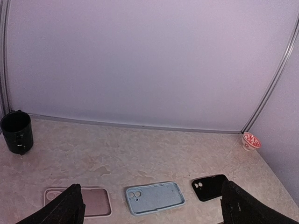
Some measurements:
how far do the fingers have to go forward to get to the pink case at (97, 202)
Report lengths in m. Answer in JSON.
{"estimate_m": 0.14}

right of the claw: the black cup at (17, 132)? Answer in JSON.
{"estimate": false}

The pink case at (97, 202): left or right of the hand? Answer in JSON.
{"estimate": "left"}

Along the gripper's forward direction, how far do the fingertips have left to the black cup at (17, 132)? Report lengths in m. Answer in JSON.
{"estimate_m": 0.19}

